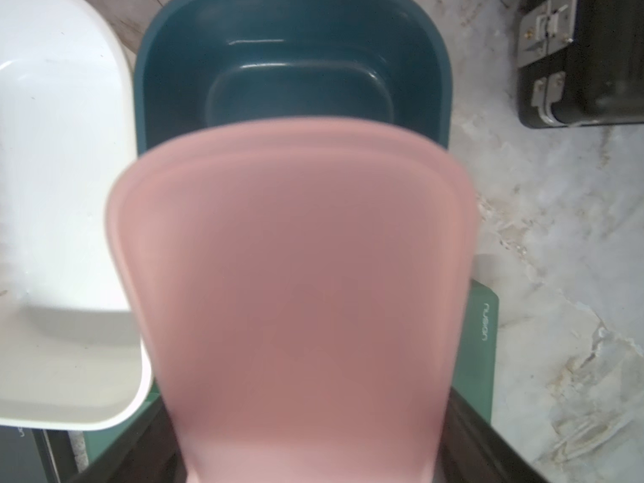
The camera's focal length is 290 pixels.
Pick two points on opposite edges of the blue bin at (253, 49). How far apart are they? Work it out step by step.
Physical size ~ 15.6 cm
Edges: (135, 67), (449, 61)
Size in pixels = sqrt((449 - 135)**2 + (67 - 61)**2) = 314 px
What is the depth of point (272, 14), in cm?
15.6
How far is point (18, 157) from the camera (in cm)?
22.0
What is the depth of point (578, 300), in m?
0.231
